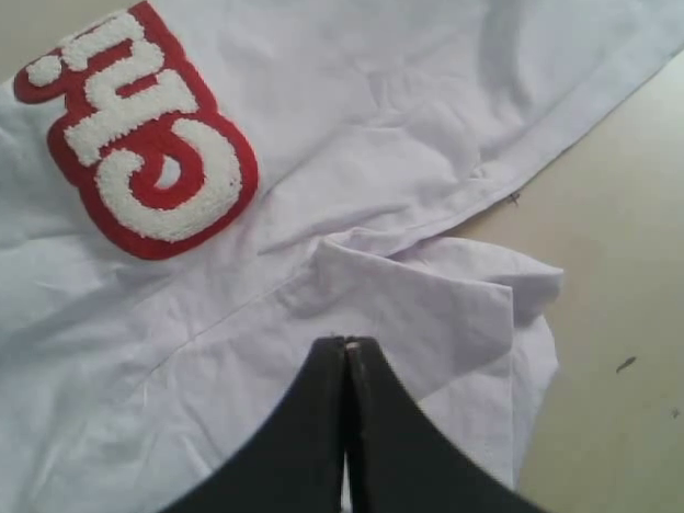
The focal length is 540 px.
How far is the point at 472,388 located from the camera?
26.9 centimetres

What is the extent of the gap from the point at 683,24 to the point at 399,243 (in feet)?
0.806

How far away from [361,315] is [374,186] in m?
0.067

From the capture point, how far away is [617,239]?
12.09 inches

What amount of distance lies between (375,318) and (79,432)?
15.6cm

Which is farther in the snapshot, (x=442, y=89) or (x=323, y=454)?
(x=442, y=89)

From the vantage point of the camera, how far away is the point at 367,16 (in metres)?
0.328

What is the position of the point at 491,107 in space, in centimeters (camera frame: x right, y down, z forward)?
(8.8, -8.7, 31.5)

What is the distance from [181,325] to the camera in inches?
10.00

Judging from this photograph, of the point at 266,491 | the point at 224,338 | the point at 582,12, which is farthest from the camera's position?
the point at 582,12

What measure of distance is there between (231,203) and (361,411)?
19.1cm

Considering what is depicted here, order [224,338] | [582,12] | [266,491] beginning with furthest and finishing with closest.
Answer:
[582,12], [224,338], [266,491]

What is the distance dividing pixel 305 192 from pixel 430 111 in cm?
9.4

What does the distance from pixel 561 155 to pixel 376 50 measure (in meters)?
0.125

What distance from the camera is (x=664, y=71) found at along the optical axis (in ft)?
1.122

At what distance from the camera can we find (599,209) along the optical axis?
311 mm

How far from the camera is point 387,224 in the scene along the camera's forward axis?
0.886 ft

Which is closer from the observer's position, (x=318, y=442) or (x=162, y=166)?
(x=318, y=442)

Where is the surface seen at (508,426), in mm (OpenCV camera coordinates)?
(79, 81, 262)

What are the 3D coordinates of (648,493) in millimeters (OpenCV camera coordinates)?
(148, 114, 267)

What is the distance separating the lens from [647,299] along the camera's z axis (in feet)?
0.977

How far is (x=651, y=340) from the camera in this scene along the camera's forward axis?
0.955 feet
